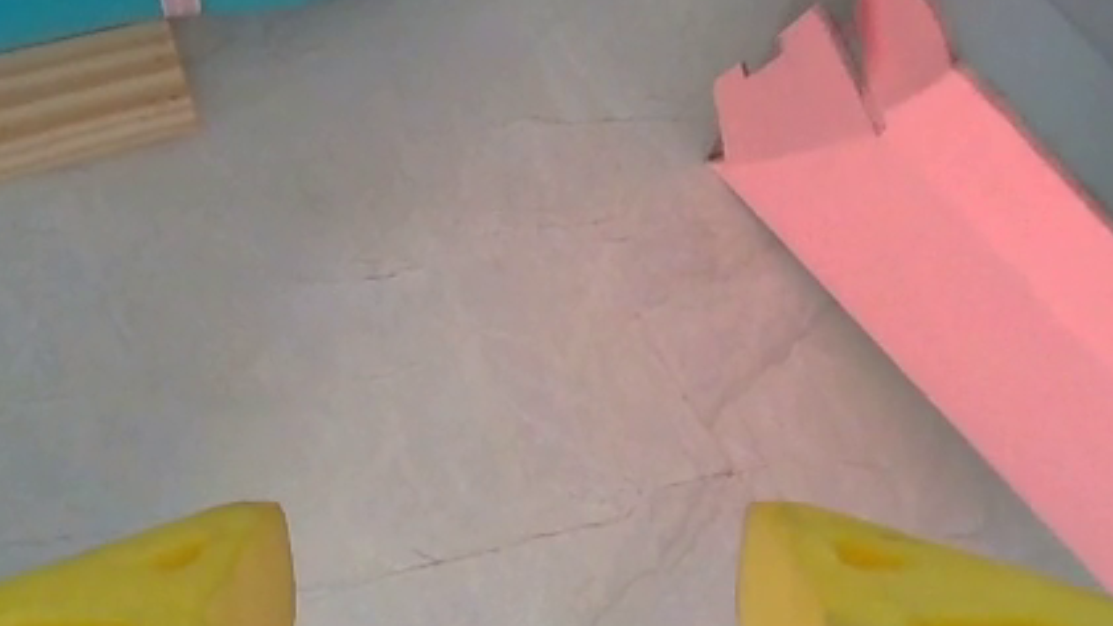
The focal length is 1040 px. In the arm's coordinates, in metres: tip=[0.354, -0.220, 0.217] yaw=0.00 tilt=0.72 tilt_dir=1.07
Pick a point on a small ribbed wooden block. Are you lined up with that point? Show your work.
Small ribbed wooden block: pixel (43, 109)
Where the gripper would land if lowered vertically: (221, 414)
Offset right in the picture ≈ -0.047 m
Offset up in the picture ≈ 0.074 m
Picture right, in the arm's axes = (cos(yaw), sin(yaw)) = (cos(0.00), sin(0.00)) = (1.000, 0.000)
Picture up, in the arm's axes = (-sin(yaw), cos(yaw)) = (0.000, 1.000)
Move = offset right × picture right + offset up × picture up = -0.047 × (1.000, 0.000) + 0.074 × (0.000, 1.000) = (-0.047, 0.074) m
Goal = tip + move = (0.354, -0.220) + (-0.047, 0.074) = (0.307, -0.146) m
Distance to move = √((-0.047)² + 0.074²) = 0.088 m
Lined up (within 0.02 m)? 0.088 ≥ 0.02, so no
